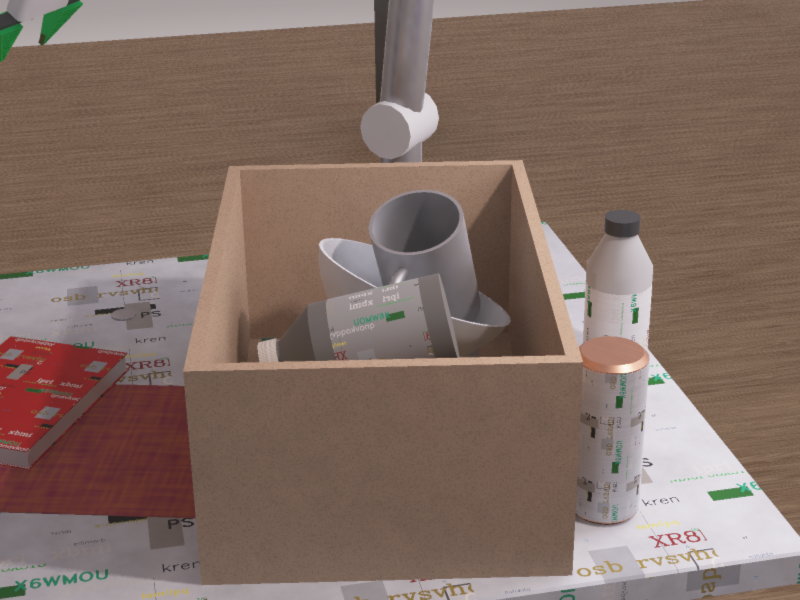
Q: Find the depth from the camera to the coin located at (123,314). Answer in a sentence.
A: I'd say 1.40m.
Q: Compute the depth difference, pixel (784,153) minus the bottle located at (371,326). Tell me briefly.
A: Roughly 3.29m farther from the camera.
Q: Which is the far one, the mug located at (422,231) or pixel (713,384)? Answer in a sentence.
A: My answer is pixel (713,384).
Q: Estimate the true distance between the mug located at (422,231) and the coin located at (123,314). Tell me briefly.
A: Roughly 0.35m in a straight line.
